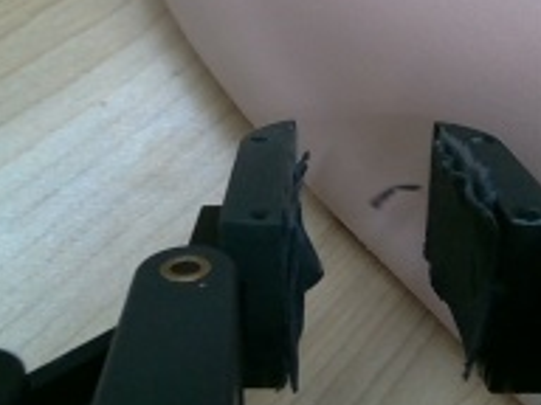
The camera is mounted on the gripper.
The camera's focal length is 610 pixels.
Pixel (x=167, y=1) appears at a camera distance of 15 cm.
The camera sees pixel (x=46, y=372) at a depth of 7 cm.
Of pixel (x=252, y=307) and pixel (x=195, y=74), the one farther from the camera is pixel (x=195, y=74).
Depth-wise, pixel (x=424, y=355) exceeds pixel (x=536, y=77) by 5 cm.
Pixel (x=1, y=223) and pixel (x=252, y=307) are 8 cm apart.
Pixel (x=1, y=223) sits 13 cm from the camera.
